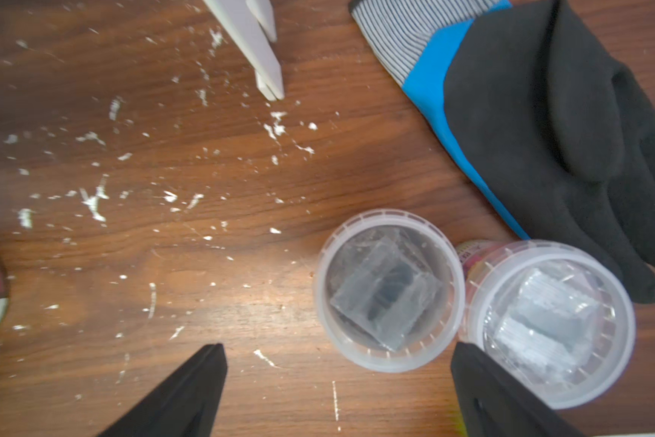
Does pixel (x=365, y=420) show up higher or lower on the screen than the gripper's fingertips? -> In the photo, pixel (x=365, y=420) appears lower than the gripper's fingertips.
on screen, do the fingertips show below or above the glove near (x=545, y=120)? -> The fingertips appear below the glove near (x=545, y=120) in the shot.
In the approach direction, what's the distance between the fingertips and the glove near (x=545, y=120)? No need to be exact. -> Roughly 10 cm ahead of the tips.
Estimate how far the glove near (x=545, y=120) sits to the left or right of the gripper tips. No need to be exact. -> 13 cm to the right.
